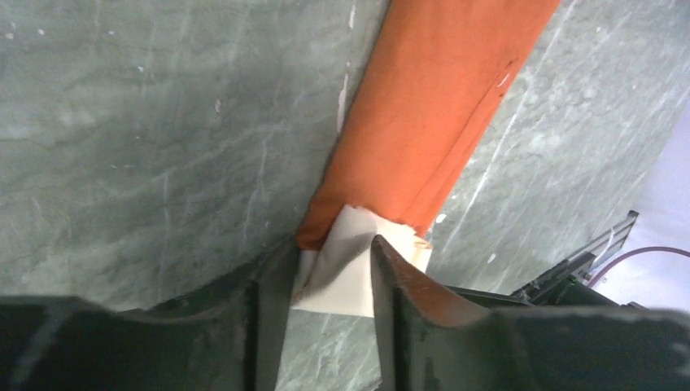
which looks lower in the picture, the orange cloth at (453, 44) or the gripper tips the gripper tips
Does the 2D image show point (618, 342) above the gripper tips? no
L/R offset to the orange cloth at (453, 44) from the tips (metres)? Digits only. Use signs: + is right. 0.049
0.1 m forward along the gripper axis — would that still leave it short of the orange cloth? no
